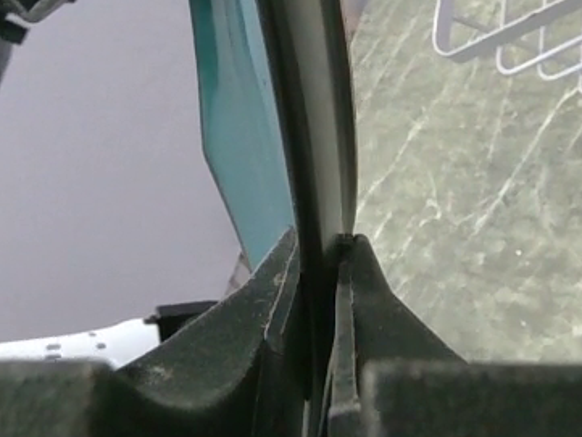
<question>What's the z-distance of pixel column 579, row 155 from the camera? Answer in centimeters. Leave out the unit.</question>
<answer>39.9</answer>
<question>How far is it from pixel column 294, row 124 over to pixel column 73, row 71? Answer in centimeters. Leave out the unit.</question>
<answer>65.8</answer>
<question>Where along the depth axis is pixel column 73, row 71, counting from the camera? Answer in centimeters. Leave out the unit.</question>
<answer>71.2</answer>
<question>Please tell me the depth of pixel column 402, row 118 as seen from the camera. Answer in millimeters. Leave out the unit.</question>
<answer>593</answer>
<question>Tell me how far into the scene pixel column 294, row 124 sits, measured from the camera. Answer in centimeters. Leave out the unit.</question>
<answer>10.6</answer>
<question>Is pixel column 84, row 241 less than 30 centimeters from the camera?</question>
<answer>nope</answer>
